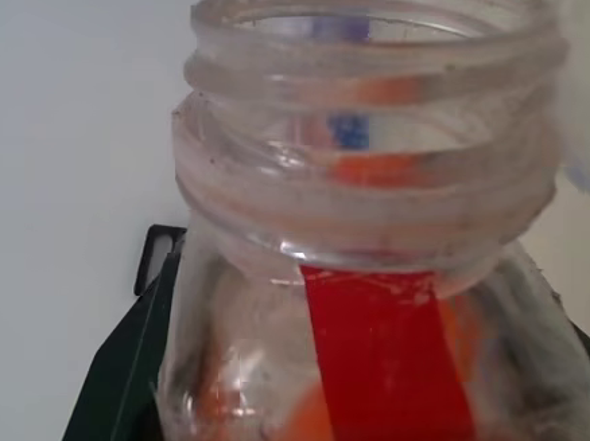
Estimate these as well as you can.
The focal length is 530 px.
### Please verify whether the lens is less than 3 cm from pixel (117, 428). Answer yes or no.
no

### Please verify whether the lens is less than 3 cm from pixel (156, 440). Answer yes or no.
no

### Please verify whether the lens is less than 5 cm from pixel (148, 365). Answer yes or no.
no

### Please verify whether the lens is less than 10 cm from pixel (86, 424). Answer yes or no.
yes

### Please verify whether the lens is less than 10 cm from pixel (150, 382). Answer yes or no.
yes

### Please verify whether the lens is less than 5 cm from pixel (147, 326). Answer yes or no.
no

